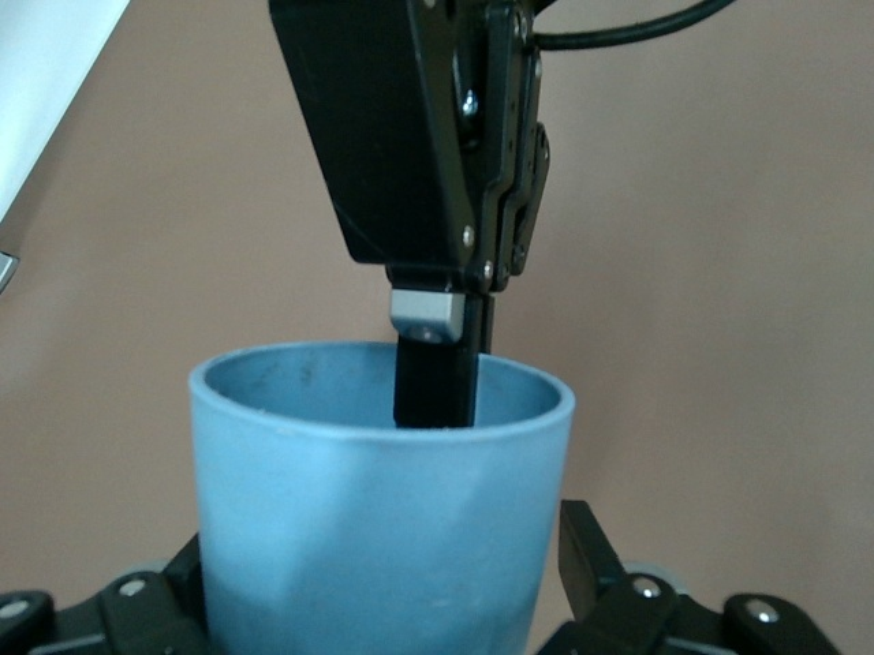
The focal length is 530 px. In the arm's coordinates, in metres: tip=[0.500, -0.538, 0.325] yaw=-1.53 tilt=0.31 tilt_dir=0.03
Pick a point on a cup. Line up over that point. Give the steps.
Cup: at (370, 506)
Where the gripper would land: (408, 533)
Error right in the picture: about -0.002 m
Error up in the picture: about 0.015 m
Picture right, in the arm's axes = (cos(yaw), sin(yaw)) = (cos(-1.53), sin(-1.53)) = (0.041, -0.999)
Picture up, in the arm's axes = (-sin(yaw), cos(yaw)) = (0.999, 0.041)
Move = error right * picture right + error up * picture up = -0.002 * (0.041, -0.999) + 0.015 * (0.999, 0.041) = (0.015, 0.003) m
Target = tip + move = (0.500, -0.538) + (0.015, 0.003) = (0.515, -0.535) m
Distance to move = sqrt(0.015^2 + 0.003^2) = 0.015 m
Already lined up (within 0.02 m)? 0.015 < 0.02, so yes
